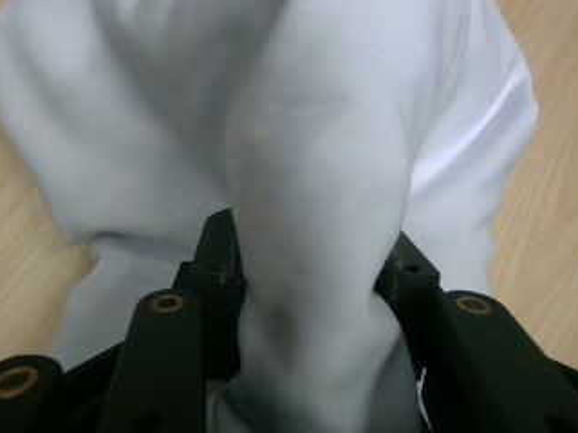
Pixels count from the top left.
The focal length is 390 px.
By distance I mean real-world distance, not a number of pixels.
- If I drew a straight line from the spot at (x=147, y=397) to the spot at (x=176, y=201), how long would it be?
- The distance is about 2.5 inches.
- what is distance of the spot at (x=147, y=397) to the camera
- It's roughly 2.0 inches from the lens.
- the depth at the spot at (x=297, y=352)?
- Looks like 2.7 inches.
- please estimate depth for the spot at (x=176, y=201)
- 4.1 inches from the camera.
- Measure the straight-line distance from the spot at (x=282, y=367) to the spot at (x=241, y=372).
- Best guess: 0.5 inches.
- Camera-to-spot at (x=55, y=55) range?
- It's 3.9 inches away.
